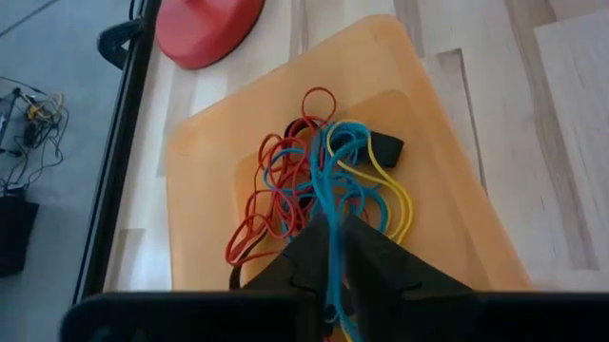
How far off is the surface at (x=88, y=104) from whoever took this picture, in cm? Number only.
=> 215.8
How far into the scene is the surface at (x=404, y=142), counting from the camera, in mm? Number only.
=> 220
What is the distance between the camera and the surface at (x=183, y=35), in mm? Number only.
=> 340
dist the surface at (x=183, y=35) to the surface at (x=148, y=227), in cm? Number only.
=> 21.2
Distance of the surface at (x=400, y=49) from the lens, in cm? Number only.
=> 24.4
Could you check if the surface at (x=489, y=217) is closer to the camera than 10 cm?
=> no
